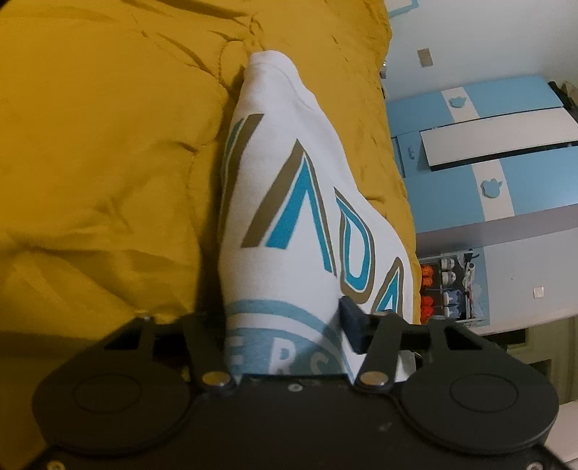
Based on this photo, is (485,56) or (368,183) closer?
(368,183)

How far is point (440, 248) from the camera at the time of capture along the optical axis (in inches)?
69.28

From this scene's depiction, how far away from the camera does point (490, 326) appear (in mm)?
1558

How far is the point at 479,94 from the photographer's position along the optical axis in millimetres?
1523

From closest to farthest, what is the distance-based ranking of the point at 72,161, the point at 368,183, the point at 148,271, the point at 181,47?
1. the point at 72,161
2. the point at 148,271
3. the point at 181,47
4. the point at 368,183

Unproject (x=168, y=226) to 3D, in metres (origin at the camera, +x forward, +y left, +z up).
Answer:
(0.102, 0.053, 0.004)

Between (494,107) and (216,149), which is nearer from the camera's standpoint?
(216,149)

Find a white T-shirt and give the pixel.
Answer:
(282, 203)

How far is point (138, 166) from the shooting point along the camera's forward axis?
92 millimetres

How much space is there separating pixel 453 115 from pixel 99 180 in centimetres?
216.5

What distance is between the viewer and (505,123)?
1.355 m

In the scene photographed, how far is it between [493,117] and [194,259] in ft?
7.126

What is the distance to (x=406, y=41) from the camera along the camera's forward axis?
138.2 cm

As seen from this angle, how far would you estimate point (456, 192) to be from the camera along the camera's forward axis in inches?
57.47

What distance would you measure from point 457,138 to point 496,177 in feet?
1.303

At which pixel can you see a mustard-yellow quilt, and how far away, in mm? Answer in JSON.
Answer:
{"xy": [108, 145], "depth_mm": 80}

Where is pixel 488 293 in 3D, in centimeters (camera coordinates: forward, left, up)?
(162.1, -146.2, -43.0)

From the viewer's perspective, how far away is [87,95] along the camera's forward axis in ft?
0.230

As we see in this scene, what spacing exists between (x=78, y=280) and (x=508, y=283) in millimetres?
2310
